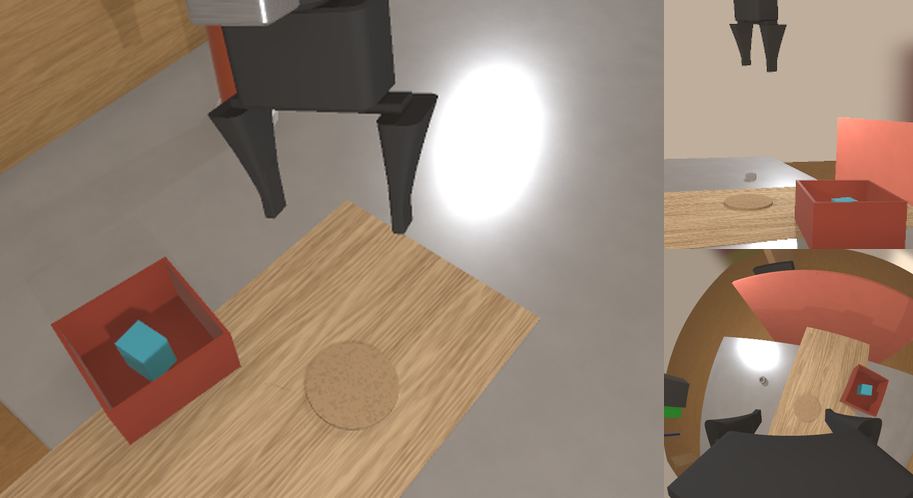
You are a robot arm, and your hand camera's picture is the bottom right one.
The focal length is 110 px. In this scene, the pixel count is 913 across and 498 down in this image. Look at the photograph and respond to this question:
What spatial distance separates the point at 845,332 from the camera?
0.676m

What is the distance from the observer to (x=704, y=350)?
1752 mm

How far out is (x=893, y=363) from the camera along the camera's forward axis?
3.112 feet

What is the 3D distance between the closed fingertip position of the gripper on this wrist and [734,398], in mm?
404

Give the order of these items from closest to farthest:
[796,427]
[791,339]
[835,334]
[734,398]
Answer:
[796,427] → [835,334] → [734,398] → [791,339]

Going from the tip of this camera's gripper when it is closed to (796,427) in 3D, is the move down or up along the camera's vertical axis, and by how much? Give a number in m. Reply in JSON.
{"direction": "down", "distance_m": 0.134}

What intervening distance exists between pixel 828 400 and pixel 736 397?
37.3 centimetres

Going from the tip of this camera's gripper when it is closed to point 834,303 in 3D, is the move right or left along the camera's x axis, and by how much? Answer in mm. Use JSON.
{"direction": "right", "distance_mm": 218}

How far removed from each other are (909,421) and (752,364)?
716 millimetres

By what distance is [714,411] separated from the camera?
18.67 inches

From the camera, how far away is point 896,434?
0.847 ft

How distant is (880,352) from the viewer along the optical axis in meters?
0.707

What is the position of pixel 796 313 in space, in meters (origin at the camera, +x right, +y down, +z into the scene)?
(0.046, -0.377, 0.663)

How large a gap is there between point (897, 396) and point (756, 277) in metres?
0.826

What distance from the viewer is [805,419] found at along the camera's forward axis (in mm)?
366

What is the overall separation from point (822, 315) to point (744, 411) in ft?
2.121

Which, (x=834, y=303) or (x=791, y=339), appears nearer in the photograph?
(x=834, y=303)

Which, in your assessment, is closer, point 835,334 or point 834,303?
point 835,334

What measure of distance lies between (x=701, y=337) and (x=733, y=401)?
2340mm

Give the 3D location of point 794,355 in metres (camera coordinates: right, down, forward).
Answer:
(0.022, -0.068, 0.431)

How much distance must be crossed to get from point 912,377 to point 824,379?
41.5cm

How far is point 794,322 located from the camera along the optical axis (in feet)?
2.519

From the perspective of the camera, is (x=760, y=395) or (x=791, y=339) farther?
(x=791, y=339)

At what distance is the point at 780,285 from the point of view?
17.82 inches

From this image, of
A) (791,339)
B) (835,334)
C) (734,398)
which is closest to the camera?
(835,334)

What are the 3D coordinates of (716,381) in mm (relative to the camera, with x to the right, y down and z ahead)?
(-366, 38, 507)

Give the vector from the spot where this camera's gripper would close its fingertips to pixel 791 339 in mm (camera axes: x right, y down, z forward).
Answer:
(24, -376, 914)
